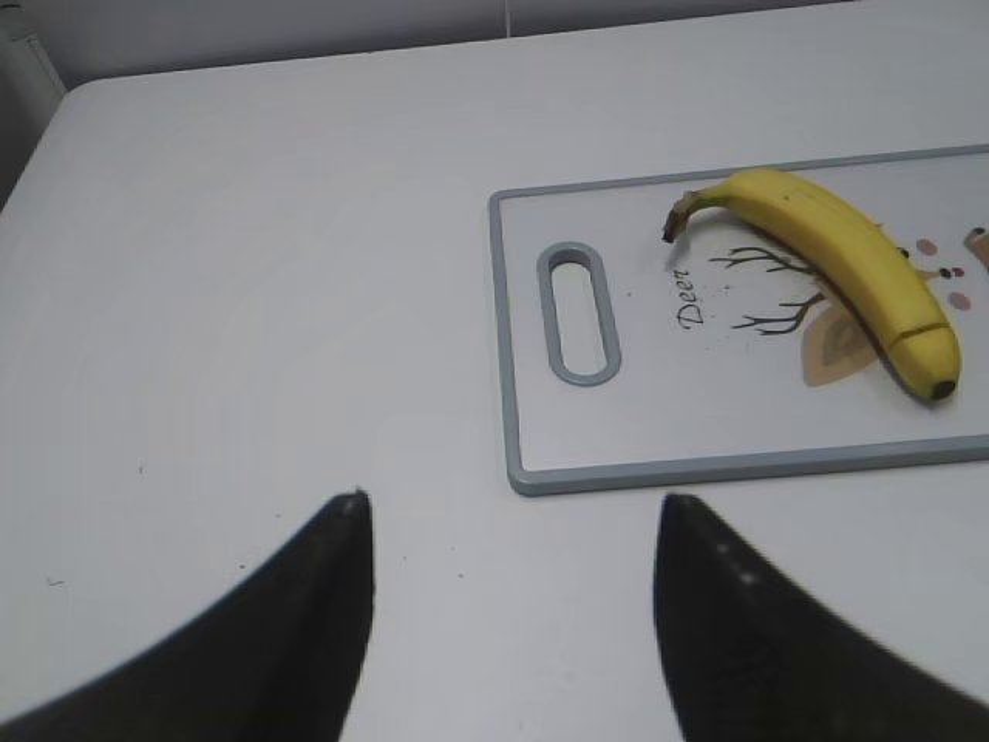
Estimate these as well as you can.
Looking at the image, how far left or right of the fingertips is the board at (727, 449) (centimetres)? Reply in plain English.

Centering the tool tip on the board at (727, 449) calls for a sideways translation of 10.9 centimetres to the right.

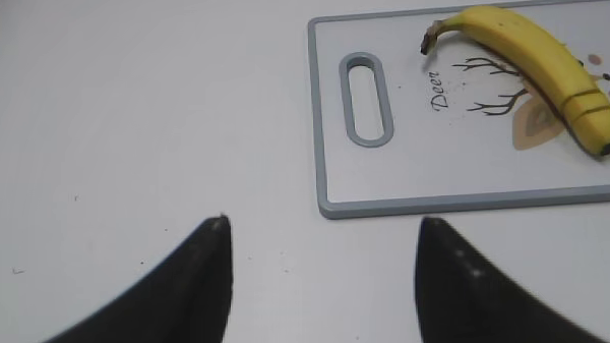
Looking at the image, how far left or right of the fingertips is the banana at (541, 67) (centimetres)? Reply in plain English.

Centering the tool tip on the banana at (541, 67) calls for a sideways translation of 18.4 centimetres to the right.

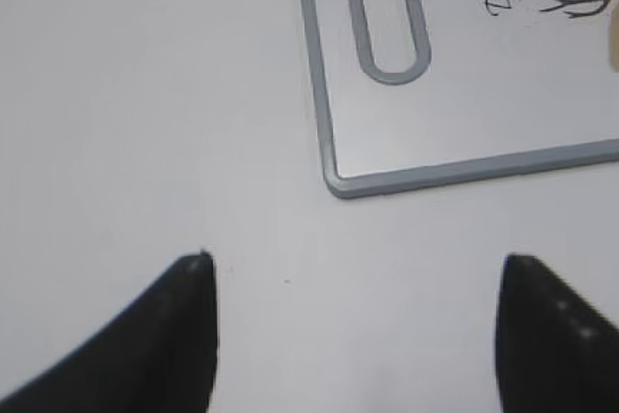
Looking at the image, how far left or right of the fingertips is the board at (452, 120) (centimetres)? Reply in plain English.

Centering the tool tip on the board at (452, 120) calls for a sideways translation of 5.5 centimetres to the right.

